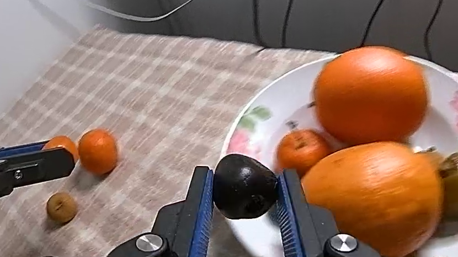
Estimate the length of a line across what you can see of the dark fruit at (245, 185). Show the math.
True size ≈ 2.4 cm
Edges: (245, 156), (245, 219)
Apparent size = 219 - 156 = 63 px
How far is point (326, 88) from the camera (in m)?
0.20
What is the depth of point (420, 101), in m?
0.18
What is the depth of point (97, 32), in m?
0.50
